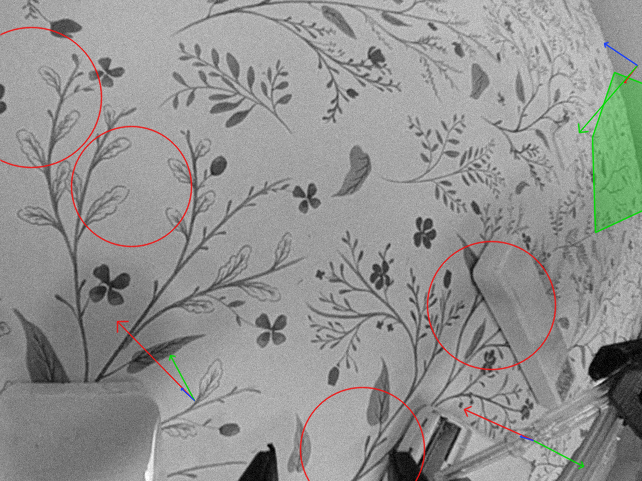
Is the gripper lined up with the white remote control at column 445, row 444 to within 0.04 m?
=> no
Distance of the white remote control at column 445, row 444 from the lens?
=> 0.181 m
